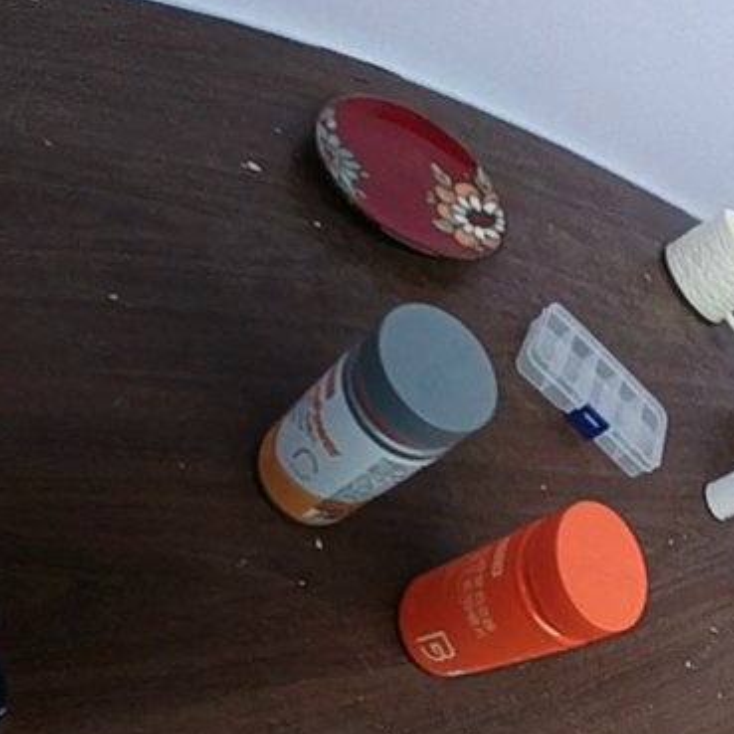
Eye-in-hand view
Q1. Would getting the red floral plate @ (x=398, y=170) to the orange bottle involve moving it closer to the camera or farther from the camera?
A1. Closer.

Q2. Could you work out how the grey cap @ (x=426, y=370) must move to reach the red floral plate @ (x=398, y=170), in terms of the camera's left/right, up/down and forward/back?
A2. Left: 0.4 centimetres / up: 17.5 centimetres / forward: 21.9 centimetres.

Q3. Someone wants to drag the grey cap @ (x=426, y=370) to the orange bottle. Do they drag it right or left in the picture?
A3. Right.

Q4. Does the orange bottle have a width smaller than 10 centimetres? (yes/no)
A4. Yes.

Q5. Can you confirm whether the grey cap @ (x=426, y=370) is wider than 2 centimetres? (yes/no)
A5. Yes.

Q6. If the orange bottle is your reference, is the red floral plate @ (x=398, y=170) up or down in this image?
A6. Up.

